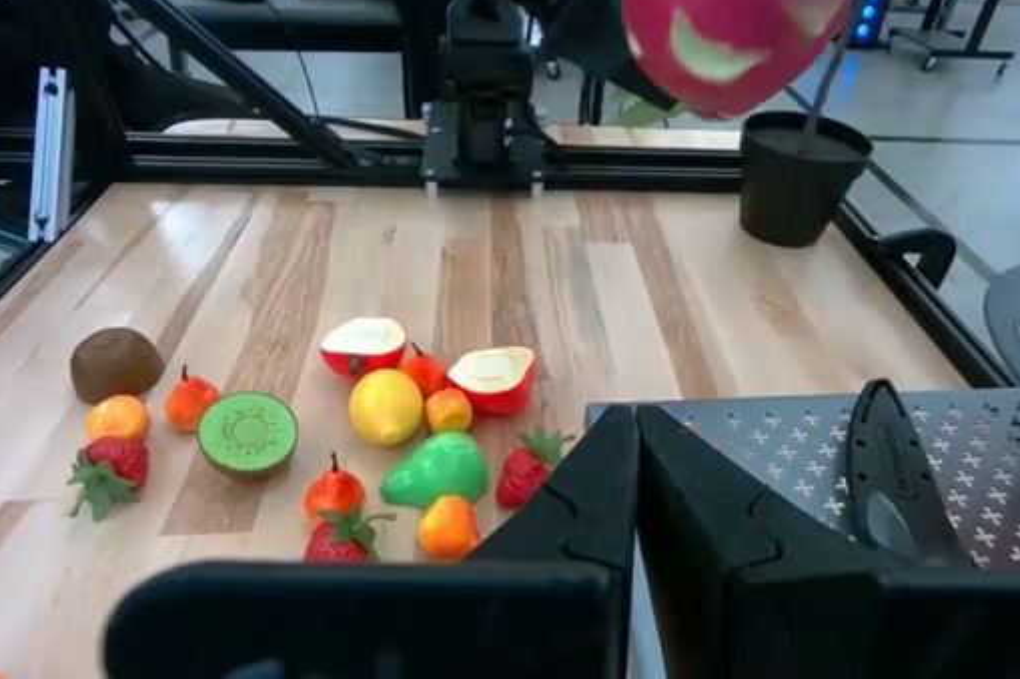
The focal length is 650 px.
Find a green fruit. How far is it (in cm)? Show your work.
Position in the image: (441, 469)
Endpoints: (385, 477), (486, 463)
Size in pixels = sqrt((486 - 385)**2 + (477 - 463)**2) = 102 px
True size ~ 5.8 cm
Distance from the camera = focal length * true size / size in pixels = 650 * 5.8 / 102 = 37.0 cm
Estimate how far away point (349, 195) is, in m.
0.648
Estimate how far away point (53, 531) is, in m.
0.338
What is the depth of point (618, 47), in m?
0.347
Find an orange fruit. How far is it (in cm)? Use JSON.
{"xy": [121, 415], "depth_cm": 37.1}
